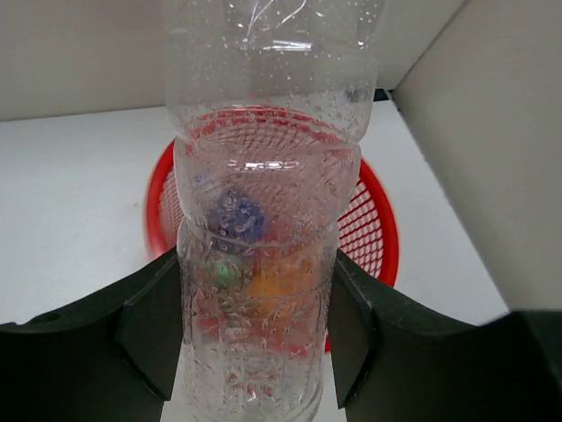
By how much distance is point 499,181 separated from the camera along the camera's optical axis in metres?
0.650

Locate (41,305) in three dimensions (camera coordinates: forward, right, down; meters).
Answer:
(0.421, -0.288, 0.114)

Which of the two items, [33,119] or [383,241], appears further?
[33,119]

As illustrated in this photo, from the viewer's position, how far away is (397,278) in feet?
2.046

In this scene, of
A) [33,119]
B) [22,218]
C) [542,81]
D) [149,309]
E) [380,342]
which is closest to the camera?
[380,342]

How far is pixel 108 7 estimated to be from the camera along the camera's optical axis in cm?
41.0

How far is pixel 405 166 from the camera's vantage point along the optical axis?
28.96 inches

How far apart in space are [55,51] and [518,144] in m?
0.700

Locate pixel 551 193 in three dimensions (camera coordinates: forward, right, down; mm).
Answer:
(583, 431, -28)

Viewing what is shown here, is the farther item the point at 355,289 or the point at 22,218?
the point at 22,218

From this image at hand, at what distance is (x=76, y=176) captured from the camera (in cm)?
49.5

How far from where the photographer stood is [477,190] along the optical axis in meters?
0.693

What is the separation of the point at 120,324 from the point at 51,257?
0.450 metres

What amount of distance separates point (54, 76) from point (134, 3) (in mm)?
155

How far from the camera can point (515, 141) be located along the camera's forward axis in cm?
61.0

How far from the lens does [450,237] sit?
0.704m

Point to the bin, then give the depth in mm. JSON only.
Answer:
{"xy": [383, 250], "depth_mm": 395}

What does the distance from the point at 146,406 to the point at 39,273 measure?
0.432m

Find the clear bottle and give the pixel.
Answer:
[263,218]
